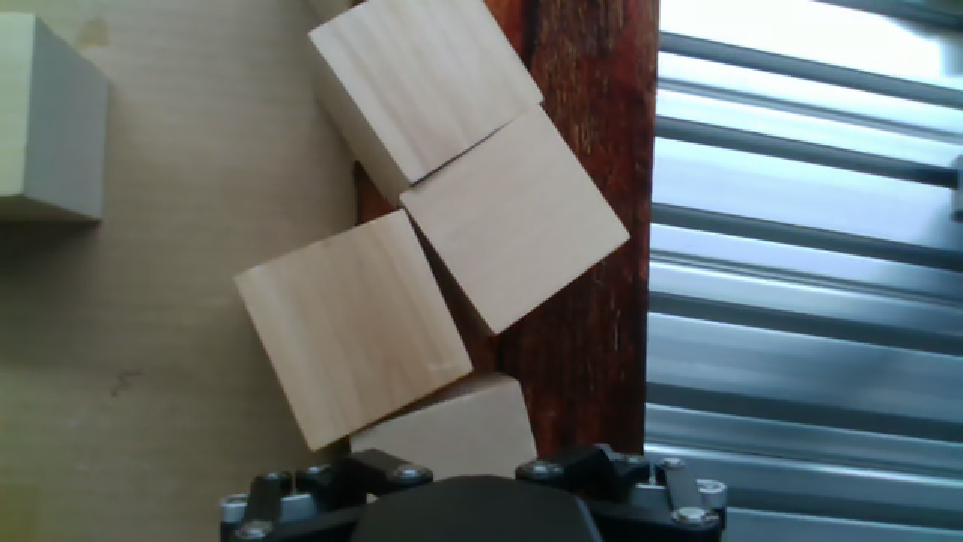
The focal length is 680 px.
which way does the small block seen at 342,300 move in the image to get to the tiny wooden cube seen at 426,83, up or down?
Options: up | down
Answer:
up
Is the small block seen at 342,300 narrow enough relative to a 4.2 cm gripper opening?
Options: Yes | No
Answer:
No
